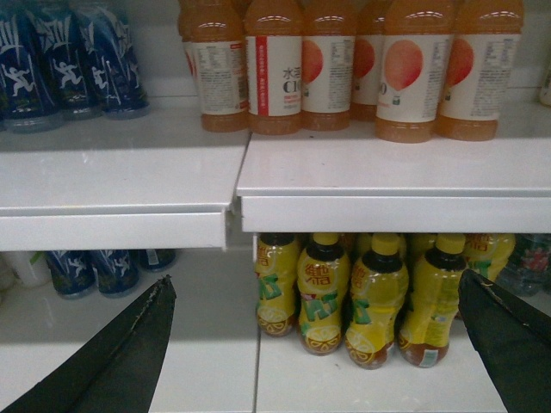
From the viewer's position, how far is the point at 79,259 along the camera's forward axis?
586mm

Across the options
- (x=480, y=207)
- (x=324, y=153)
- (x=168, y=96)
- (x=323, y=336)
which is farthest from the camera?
(x=168, y=96)

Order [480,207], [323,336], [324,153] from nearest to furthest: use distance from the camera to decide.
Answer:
[480,207] → [324,153] → [323,336]

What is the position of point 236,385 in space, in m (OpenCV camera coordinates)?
(-0.061, 0.229, 0.457)

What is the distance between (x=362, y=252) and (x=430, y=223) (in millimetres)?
179

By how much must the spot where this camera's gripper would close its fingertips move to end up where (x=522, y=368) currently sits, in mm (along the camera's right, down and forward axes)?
(46, 13, -22)

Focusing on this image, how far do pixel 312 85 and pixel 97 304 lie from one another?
20.03 inches

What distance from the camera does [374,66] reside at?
1.384ft

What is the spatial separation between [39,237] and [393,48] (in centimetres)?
36.3

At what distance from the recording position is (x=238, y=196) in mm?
277

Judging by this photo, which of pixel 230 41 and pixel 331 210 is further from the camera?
pixel 230 41

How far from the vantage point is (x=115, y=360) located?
0.07 metres

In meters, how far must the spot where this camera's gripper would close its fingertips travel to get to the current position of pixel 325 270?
0.32

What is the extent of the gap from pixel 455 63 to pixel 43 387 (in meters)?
0.41

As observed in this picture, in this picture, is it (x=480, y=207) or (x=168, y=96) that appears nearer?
(x=480, y=207)

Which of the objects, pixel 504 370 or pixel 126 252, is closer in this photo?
pixel 504 370

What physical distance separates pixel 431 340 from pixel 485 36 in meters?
0.35

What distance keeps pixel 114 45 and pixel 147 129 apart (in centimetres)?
12.3

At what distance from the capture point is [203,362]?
48.9 cm

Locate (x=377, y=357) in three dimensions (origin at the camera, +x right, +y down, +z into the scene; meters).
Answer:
(0.125, 0.189, 0.452)

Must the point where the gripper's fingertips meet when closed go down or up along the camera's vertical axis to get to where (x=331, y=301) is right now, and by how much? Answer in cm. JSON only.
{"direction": "down", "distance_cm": 8.8}

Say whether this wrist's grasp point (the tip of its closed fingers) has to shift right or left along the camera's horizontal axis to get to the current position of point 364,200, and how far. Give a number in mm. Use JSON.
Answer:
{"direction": "right", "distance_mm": 56}

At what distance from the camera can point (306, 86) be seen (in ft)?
1.32

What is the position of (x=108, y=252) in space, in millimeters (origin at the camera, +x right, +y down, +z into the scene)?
(-284, 64, 564)

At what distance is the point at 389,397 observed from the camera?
0.44 meters

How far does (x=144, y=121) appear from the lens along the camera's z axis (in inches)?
19.68

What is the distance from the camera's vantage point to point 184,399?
44.3cm
